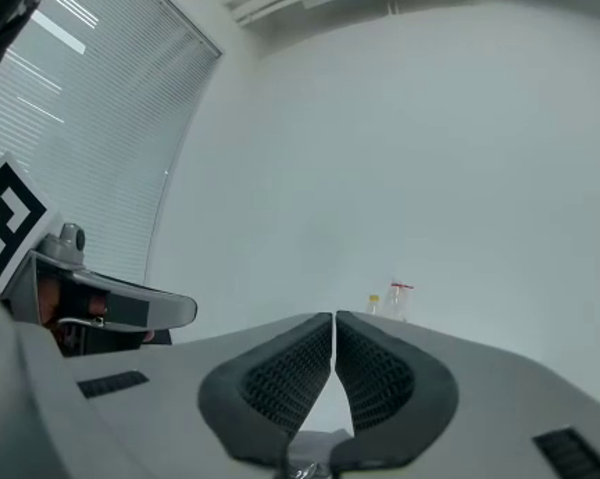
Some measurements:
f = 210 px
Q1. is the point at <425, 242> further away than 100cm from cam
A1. No.

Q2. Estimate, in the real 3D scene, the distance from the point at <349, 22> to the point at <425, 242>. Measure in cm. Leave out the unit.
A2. 158.6

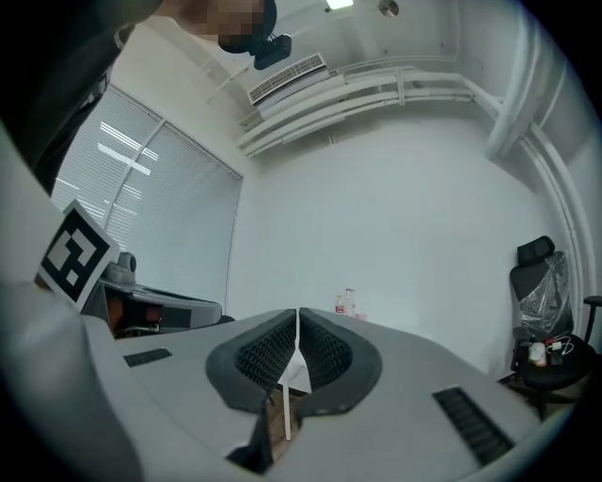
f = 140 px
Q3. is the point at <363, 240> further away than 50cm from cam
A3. Yes.

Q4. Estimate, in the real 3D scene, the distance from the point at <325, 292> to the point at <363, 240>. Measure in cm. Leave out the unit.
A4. 51.8

